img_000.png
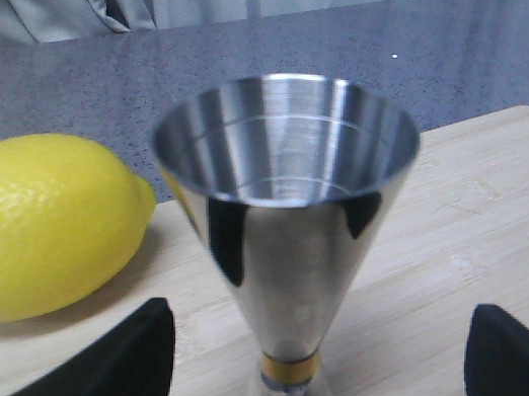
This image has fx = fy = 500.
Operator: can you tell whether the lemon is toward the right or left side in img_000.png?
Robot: left
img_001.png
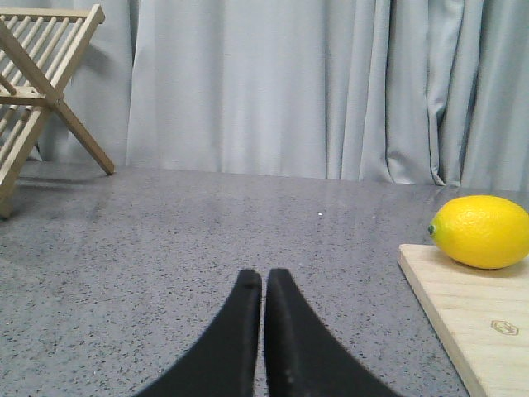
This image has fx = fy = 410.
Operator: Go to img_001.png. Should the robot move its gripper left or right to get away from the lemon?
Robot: left
